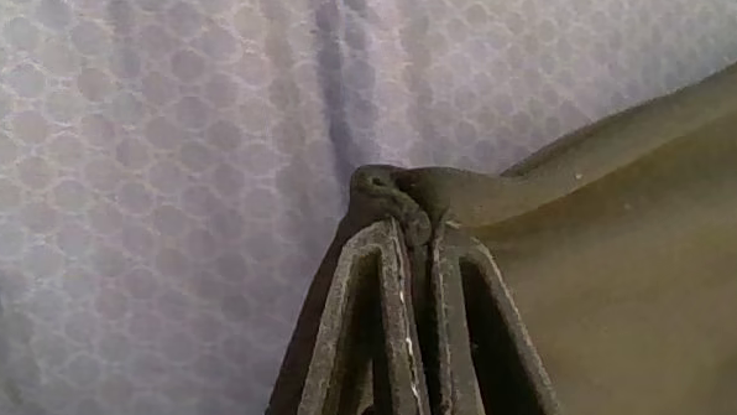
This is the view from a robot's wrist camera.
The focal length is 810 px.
**Question:** Depth of the point at x=0, y=181 from the viewer?
**Answer:** ~15.0 cm

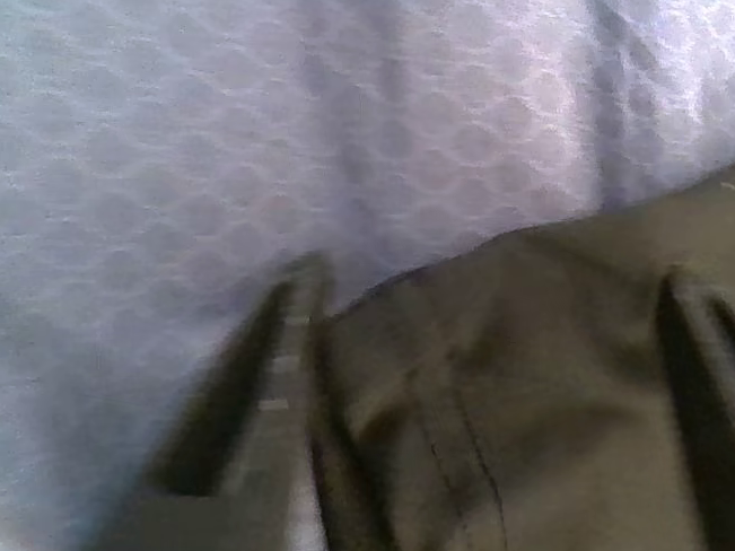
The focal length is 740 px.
**Question:** Depth of the point at x=411, y=229 from the viewer?
**Answer:** ~12.6 cm

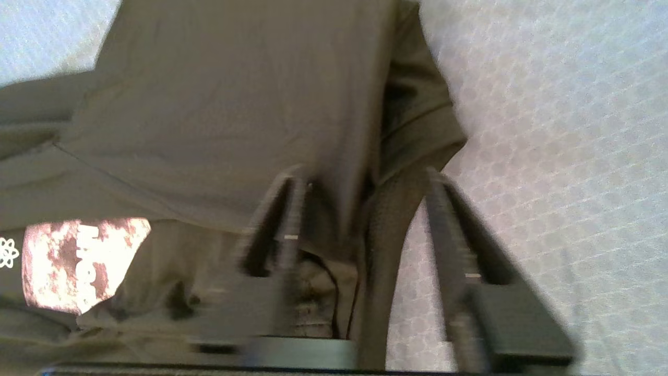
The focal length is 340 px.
**Question:** Depth of the point at x=651, y=303 from the viewer?
**Answer:** ~12.0 cm

